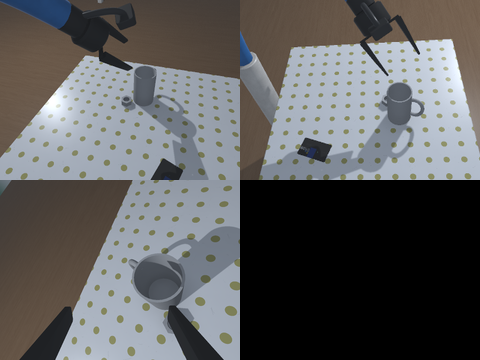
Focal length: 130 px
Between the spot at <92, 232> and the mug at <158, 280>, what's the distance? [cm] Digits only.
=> 126
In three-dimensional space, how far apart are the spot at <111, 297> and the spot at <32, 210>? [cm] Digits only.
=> 260
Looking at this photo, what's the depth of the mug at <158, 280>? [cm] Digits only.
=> 27
